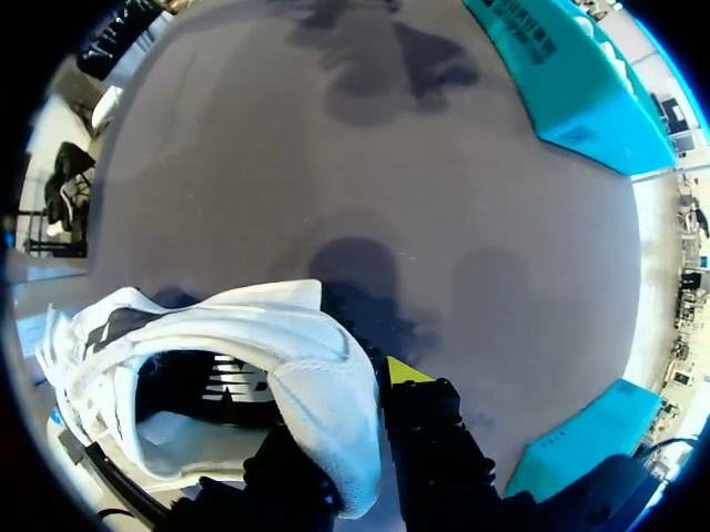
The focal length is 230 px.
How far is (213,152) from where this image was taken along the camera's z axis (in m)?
0.161

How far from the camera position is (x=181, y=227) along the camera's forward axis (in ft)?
0.537

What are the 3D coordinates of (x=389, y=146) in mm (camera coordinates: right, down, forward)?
(16, -104, 172)

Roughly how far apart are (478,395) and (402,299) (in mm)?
134

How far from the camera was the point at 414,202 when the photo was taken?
0.177 m

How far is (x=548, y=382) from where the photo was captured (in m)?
0.203

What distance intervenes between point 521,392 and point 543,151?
0.903ft

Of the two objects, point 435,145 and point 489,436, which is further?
point 489,436

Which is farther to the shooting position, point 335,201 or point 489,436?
point 489,436

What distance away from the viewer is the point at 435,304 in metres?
0.184

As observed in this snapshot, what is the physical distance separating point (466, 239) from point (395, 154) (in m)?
0.092

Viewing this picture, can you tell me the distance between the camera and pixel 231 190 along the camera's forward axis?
0.166m

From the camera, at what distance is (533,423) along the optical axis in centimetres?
20.8

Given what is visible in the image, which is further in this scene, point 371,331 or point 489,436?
point 489,436

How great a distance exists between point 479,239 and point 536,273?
3.03 inches

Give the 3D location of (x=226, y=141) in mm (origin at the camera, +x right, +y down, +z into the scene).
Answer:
(-133, -122, 161)

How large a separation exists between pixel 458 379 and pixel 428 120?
0.239 m

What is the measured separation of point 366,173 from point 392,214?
0.128 ft

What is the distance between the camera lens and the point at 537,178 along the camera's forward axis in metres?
0.183

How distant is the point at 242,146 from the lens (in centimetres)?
16.3

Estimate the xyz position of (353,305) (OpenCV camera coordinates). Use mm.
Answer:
(-13, 25, 180)
